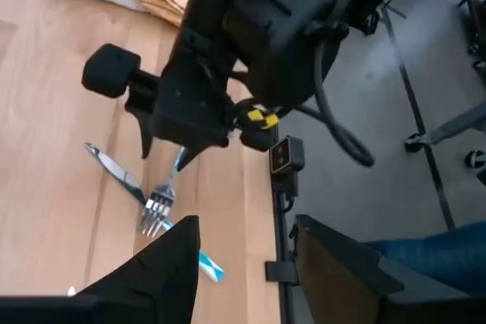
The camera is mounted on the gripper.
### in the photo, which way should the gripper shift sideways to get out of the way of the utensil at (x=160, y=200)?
right

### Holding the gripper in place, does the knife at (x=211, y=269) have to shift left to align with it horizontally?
No.

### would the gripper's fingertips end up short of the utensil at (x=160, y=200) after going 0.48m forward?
No.

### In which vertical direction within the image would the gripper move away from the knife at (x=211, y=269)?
up

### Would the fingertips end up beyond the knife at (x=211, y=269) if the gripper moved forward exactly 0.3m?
Yes.

